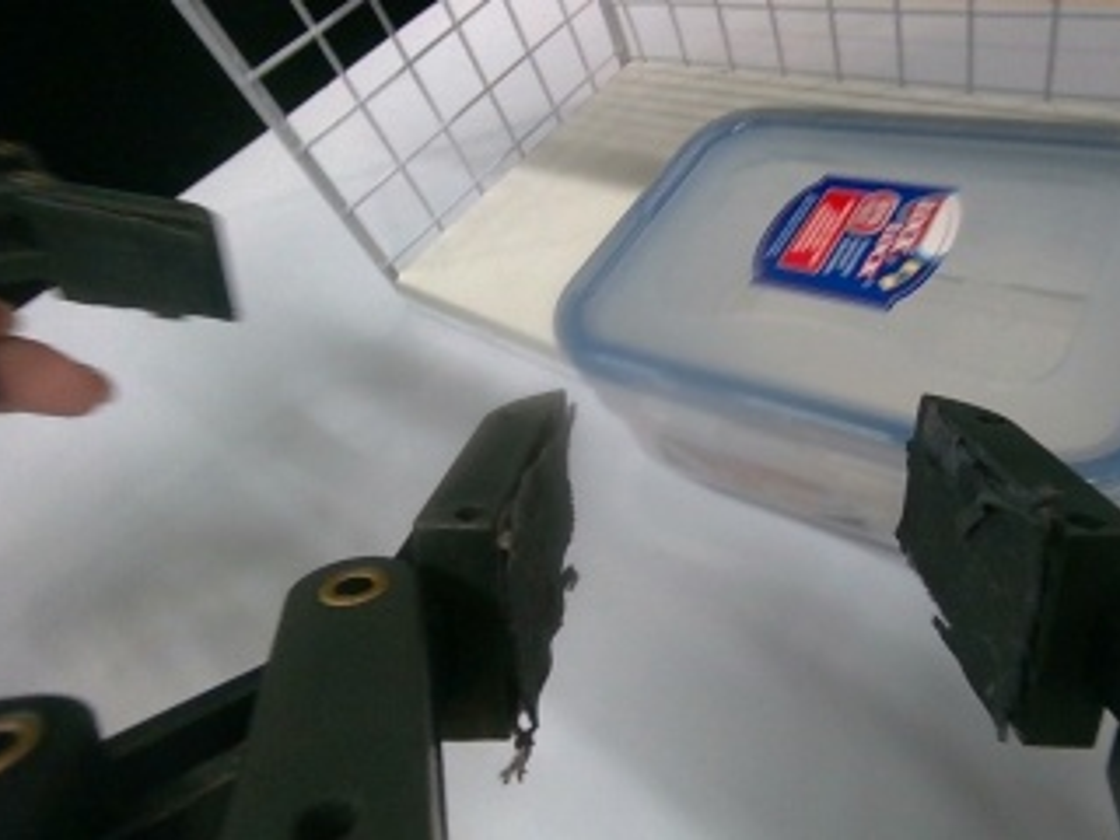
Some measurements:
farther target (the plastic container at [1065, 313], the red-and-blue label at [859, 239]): the red-and-blue label
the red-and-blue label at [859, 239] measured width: 4 cm
